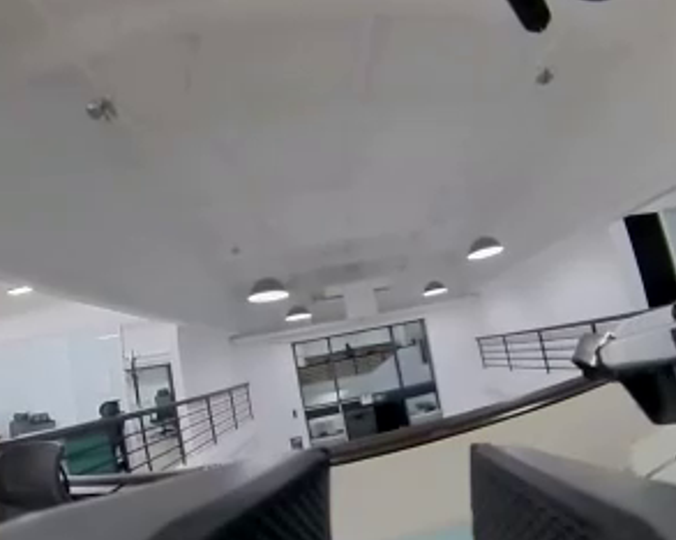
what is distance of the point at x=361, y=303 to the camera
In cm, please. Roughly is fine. 684 cm
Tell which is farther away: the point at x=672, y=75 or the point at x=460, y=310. the point at x=460, y=310
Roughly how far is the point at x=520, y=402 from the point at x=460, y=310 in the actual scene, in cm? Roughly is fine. 625 cm
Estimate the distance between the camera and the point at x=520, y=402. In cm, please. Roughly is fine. 93 cm
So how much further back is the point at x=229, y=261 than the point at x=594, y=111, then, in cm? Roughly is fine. 252 cm
